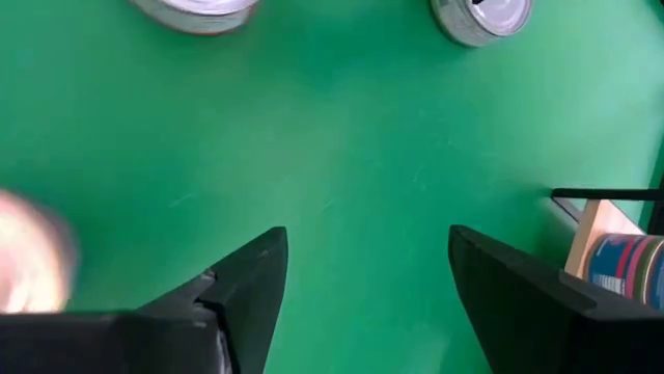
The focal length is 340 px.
In your own frame, how far and which ways do you need to move to touch the blue-and-red labelled can seen at (624, 264)?
[A] 22.8 cm right / 10.1 cm up / 13.9 cm forward [B] 22.8 cm left / 10.1 cm up / 13.9 cm forward [C] 22.8 cm right / 10.1 cm down / 13.9 cm forward [D] 22.8 cm left / 10.1 cm down / 13.9 cm forward

C

In your own frame, how far and which ways do you need to move to touch the salmon can seen at (478, 21)?
[A] 9.8 cm left / 8.3 cm down / 18.2 cm forward [B] 9.8 cm left / 8.3 cm up / 18.2 cm forward [C] 9.8 cm right / 8.3 cm up / 18.2 cm forward [D] 9.8 cm right / 8.3 cm down / 18.2 cm forward

C

